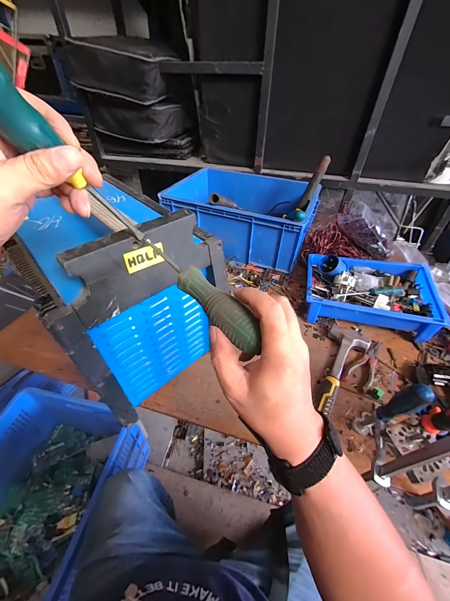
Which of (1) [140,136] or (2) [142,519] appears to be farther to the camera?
(1) [140,136]

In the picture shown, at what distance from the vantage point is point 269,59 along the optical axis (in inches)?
29.62

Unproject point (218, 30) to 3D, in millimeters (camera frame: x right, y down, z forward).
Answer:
(-21, -834, 762)

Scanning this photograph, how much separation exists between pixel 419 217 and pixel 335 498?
71.31 inches

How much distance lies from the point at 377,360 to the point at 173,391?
0.46m

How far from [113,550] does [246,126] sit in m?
1.22

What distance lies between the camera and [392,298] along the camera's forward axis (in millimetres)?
617

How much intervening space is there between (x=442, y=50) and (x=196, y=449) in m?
1.52

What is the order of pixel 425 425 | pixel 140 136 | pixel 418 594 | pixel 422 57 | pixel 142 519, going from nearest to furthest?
1. pixel 418 594
2. pixel 425 425
3. pixel 142 519
4. pixel 422 57
5. pixel 140 136

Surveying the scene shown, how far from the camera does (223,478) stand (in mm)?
949

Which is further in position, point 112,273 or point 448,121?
point 448,121

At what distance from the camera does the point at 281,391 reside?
0.601 ft

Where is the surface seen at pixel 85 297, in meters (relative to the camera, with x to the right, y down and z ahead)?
(-0.158, -0.004, 0.278)

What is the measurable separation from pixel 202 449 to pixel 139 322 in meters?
0.89

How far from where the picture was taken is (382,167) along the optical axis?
0.86 meters

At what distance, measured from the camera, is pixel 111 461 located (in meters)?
0.72

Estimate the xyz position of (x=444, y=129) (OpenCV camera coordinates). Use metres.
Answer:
(0.694, -0.538, 0.776)

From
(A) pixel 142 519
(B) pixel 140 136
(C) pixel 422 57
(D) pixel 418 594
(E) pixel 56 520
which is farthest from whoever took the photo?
(B) pixel 140 136

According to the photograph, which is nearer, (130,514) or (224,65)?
(130,514)

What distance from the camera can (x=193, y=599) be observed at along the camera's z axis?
0.28 meters

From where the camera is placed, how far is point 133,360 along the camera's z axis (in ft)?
1.33

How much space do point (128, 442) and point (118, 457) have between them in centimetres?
6.7

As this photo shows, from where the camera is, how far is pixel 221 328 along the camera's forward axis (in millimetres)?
211
